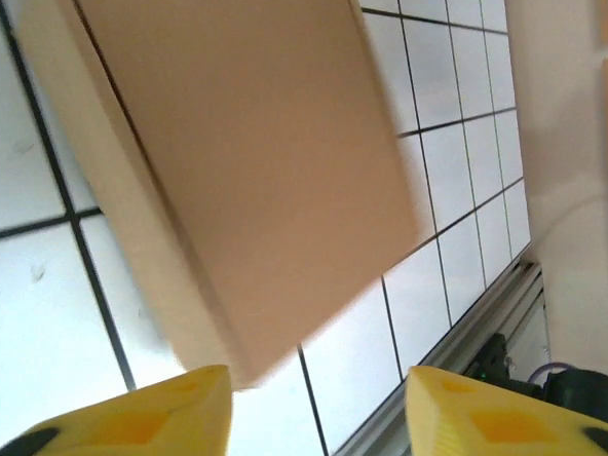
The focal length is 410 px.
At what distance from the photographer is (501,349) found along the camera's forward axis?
48.6 centimetres

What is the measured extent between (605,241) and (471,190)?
0.945 feet

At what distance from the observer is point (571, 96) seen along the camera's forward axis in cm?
55.9

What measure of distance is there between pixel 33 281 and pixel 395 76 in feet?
0.994

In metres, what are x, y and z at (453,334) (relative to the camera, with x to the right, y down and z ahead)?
(0.151, 0.107, 0.405)

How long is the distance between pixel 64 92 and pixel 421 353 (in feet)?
1.086

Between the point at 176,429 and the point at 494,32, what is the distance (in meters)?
0.599

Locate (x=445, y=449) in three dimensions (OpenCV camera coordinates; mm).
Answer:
(24, 37, 67)

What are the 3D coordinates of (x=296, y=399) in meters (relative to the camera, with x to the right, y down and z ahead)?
(-0.005, 0.106, 0.250)

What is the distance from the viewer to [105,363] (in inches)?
6.77

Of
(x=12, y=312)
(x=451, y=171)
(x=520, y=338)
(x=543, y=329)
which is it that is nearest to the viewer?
(x=12, y=312)

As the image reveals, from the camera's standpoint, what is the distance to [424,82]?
1.253 ft

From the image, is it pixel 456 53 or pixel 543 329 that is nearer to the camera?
pixel 456 53

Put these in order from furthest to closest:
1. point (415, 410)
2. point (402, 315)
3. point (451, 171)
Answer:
point (451, 171), point (402, 315), point (415, 410)

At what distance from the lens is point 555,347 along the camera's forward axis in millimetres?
661

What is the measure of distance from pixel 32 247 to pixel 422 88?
338 millimetres

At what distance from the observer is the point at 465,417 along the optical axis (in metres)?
0.066

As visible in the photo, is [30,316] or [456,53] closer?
[30,316]

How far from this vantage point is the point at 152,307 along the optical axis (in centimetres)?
18.5

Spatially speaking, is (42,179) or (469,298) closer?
(42,179)

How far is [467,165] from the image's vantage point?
446 millimetres

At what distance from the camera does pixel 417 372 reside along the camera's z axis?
3.28 inches
